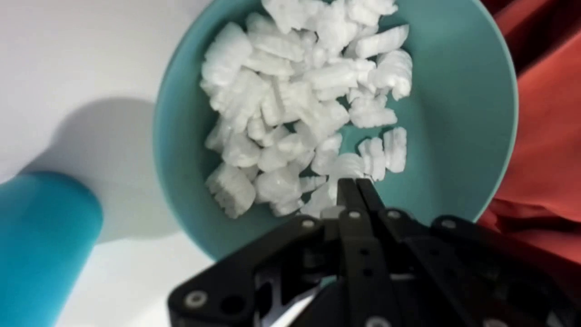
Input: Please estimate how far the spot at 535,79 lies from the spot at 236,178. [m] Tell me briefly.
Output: Looks like 0.157 meters.
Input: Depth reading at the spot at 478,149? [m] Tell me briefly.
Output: 0.184 meters from the camera.
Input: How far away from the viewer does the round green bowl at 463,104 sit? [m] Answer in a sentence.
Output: It's roughly 0.183 meters from the lens.
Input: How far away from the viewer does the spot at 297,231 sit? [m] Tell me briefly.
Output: Maybe 0.114 meters.
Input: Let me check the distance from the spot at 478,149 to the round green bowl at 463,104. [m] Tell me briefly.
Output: Approximately 0.026 meters.
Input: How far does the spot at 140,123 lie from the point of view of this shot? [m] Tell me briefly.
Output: Approximately 0.201 meters.
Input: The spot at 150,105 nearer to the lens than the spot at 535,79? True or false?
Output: false
